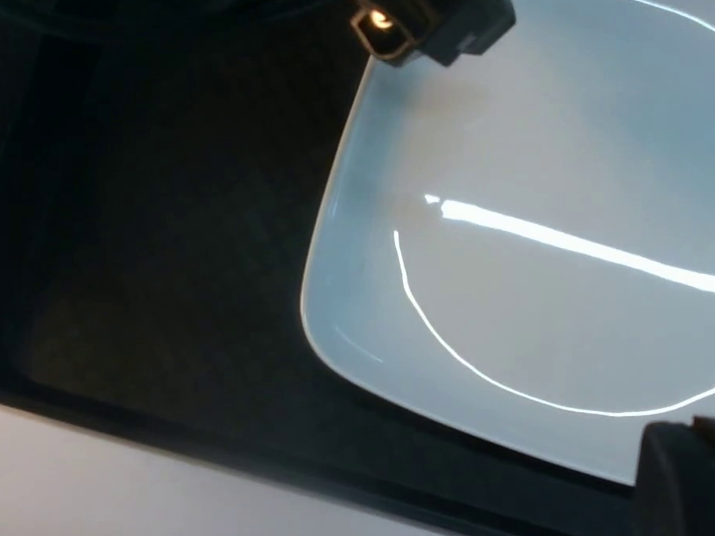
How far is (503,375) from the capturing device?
0.32 meters

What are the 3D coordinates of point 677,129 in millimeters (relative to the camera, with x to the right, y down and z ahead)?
(150, -65, 327)

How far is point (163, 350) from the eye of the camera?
331mm

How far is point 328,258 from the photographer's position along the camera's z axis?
0.33m

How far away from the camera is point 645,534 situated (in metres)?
0.10

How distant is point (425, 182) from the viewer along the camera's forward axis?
1.096 ft

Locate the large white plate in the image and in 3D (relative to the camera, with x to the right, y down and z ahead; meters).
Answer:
(581, 228), at (0.103, -0.018, 0.324)

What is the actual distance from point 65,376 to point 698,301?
286mm

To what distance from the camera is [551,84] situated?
13.20 inches

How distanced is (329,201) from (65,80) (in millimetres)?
134

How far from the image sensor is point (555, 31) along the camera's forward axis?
1.111 feet

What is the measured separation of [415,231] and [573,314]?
0.269 feet

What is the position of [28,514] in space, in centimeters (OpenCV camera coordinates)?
(-14.3, 10.8, 32.8)

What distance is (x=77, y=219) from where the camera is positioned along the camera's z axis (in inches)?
13.58

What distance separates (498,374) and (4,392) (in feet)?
0.72

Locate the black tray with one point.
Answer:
[144,228]
